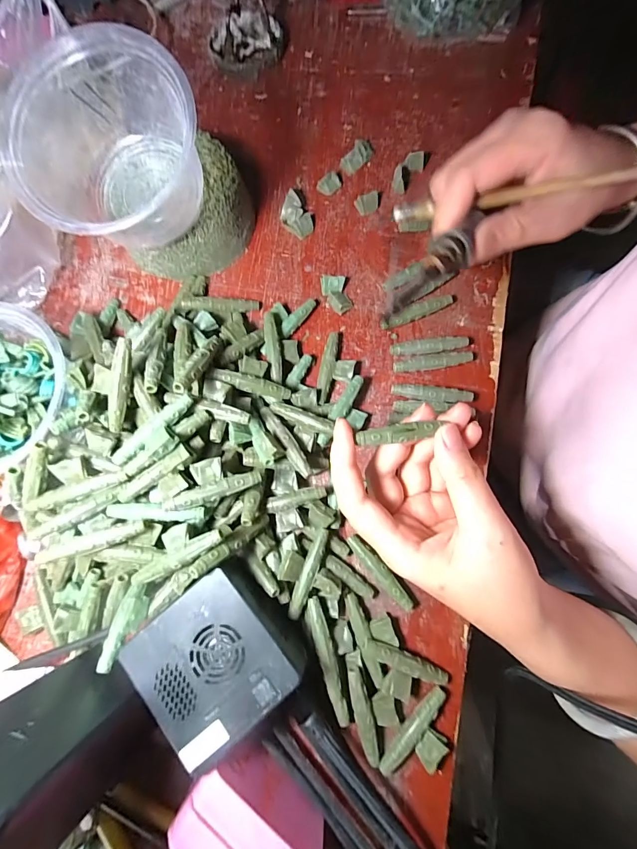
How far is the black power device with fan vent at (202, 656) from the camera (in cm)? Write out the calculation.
Edges: (151, 715), (281, 608)
True size ≈ 9.4 cm
Size in pixels = √((281 - 151)² + (715 - 608)²) = 168 px
Focal length ≈ 360 px
Distance = focal length · true size / size in pixels = 360 · 9.4 / 168 = 20.1 cm
